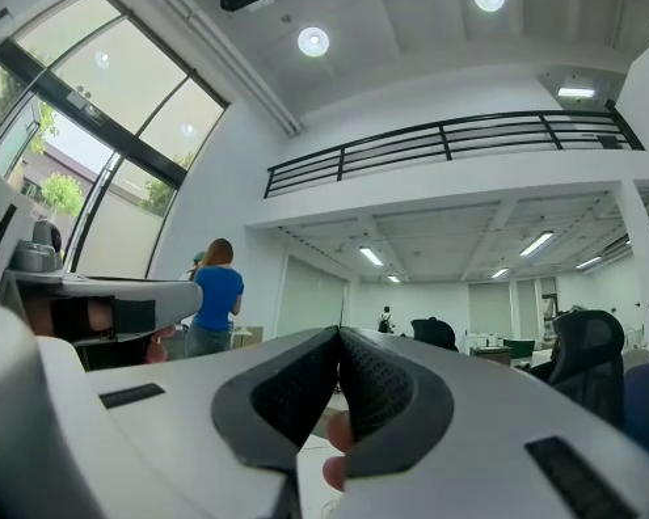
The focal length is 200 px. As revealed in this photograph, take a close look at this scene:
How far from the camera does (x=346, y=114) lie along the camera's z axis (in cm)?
309.8

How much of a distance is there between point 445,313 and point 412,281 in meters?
1.45

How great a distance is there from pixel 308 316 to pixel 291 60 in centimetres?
574.9

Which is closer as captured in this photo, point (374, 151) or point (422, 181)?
point (422, 181)

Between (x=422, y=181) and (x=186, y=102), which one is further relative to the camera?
(x=186, y=102)

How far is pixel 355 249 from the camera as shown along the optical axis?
4332mm

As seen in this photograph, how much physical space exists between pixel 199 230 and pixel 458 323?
664.1cm

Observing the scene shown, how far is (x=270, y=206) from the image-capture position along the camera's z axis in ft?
9.57

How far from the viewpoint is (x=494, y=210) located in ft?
6.79

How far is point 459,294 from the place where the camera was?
17.307ft

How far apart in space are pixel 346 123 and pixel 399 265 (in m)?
3.50

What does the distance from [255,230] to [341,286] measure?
372.5 centimetres

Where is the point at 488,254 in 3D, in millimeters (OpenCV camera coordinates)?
(3699, -6, 3652)

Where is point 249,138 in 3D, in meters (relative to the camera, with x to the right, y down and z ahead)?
(-1.394, -2.138, 3.081)

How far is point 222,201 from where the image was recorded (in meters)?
2.75

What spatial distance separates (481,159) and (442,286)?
16.212 feet

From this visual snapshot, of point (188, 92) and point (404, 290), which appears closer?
point (188, 92)

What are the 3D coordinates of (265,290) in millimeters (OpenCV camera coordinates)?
(-1053, 559, 3518)

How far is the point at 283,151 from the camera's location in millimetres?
3733

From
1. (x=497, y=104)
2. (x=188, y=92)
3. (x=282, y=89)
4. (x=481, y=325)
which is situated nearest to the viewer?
(x=497, y=104)

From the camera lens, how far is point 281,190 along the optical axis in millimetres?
3260

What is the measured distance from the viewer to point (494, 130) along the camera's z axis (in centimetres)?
161.9

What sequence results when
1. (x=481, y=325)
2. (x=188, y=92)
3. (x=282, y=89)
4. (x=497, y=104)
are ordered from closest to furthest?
1. (x=497, y=104)
2. (x=188, y=92)
3. (x=282, y=89)
4. (x=481, y=325)
